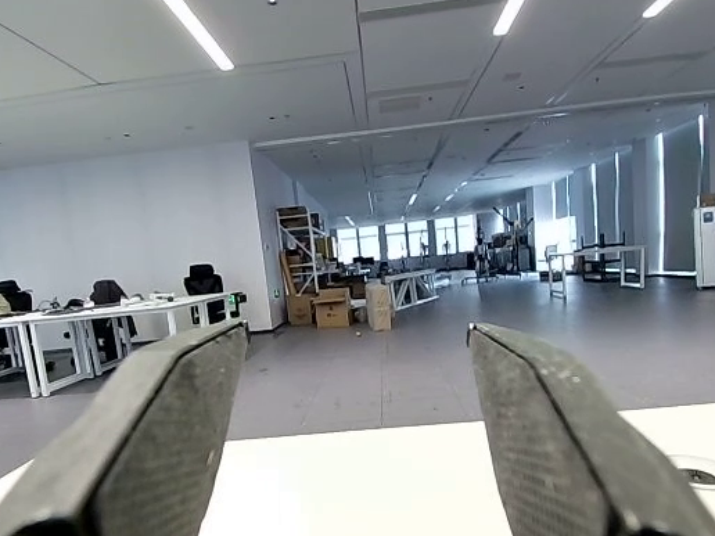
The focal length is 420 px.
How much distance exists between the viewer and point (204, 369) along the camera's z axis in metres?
0.076

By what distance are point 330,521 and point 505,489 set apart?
0.295 meters

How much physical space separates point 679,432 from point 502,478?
0.452 meters

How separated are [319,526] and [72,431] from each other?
1.037 feet

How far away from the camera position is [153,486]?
58 millimetres

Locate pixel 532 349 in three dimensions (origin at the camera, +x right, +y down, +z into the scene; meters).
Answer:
(0.031, 0.014, 0.072)

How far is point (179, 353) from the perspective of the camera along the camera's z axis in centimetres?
7.1

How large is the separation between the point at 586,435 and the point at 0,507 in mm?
71

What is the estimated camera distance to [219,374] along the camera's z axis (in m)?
0.084

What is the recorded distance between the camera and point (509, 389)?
73 mm

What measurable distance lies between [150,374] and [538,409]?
0.200 ft

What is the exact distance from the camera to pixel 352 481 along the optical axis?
0.375 metres

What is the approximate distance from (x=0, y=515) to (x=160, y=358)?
0.029 meters

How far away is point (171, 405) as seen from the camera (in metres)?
0.065

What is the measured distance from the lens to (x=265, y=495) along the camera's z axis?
36.6 cm

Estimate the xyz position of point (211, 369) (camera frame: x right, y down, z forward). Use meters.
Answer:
(-0.028, 0.020, 0.080)

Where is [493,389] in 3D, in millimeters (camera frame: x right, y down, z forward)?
(27, 24, 81)

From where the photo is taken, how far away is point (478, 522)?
0.968 feet
